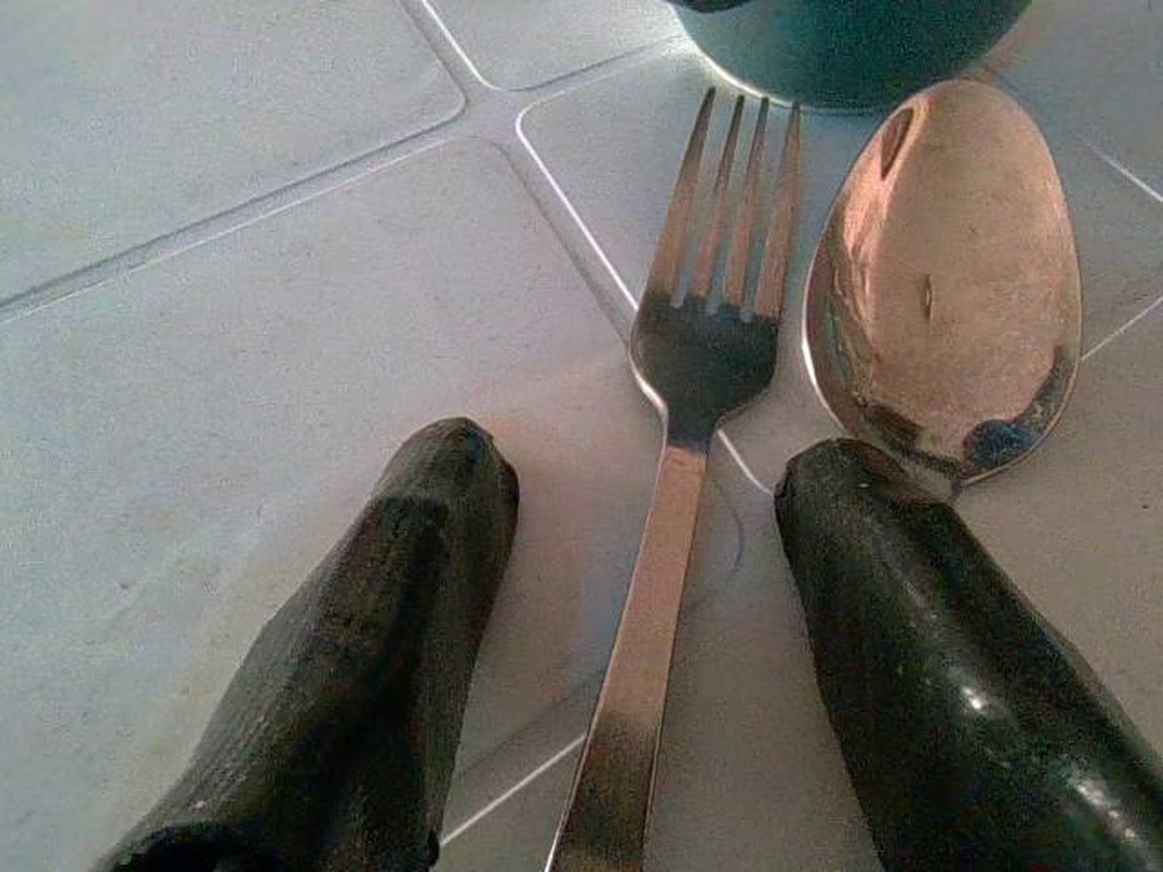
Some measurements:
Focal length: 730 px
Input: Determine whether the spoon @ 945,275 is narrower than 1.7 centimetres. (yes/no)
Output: no
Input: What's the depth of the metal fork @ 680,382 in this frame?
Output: Estimated at 11.0 centimetres.
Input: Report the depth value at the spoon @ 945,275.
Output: Somewhere near 10.9 centimetres.
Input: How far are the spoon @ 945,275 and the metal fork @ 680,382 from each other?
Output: About 4.3 centimetres, straight-line.
